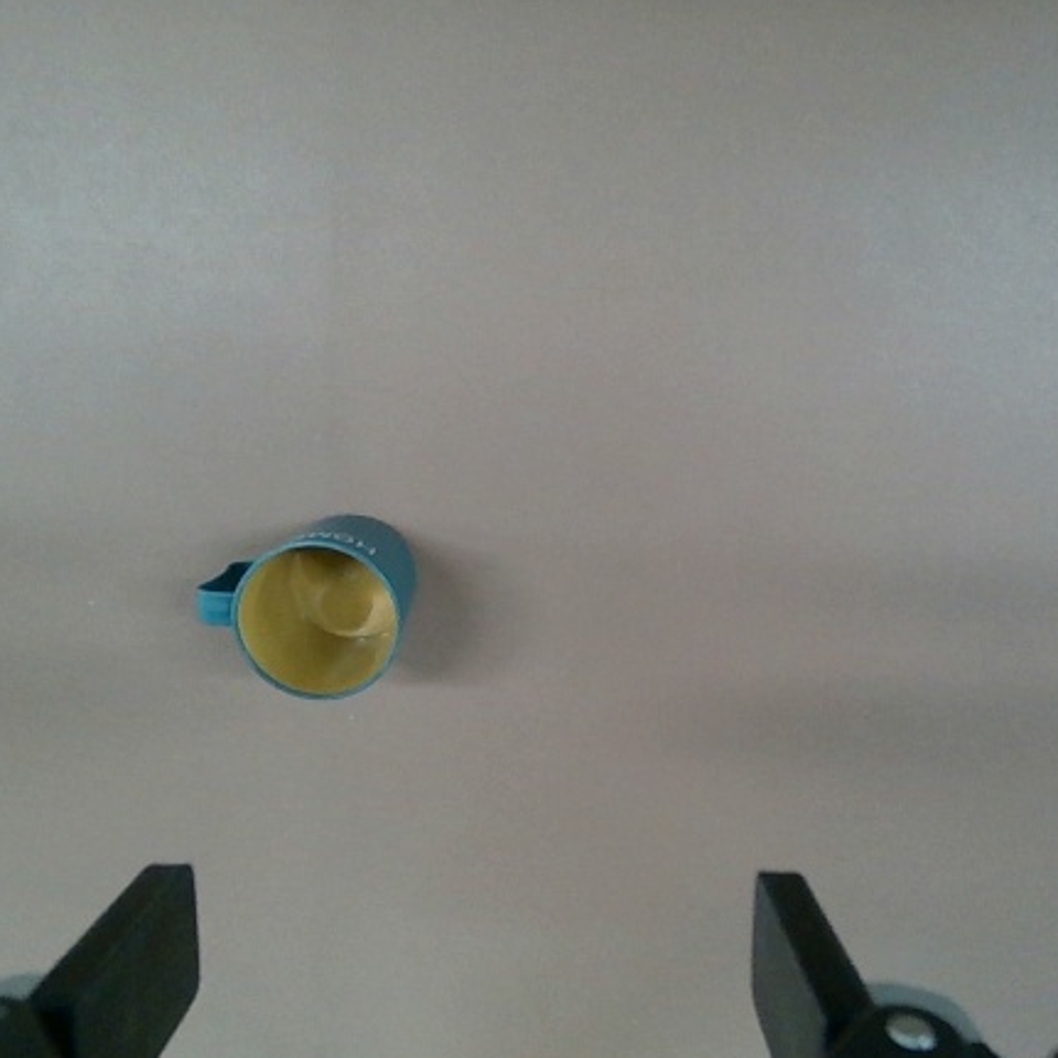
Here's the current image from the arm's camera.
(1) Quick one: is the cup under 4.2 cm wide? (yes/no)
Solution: no
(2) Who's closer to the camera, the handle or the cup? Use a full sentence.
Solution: Of the handle and the cup, nearest the camera position is the handle.
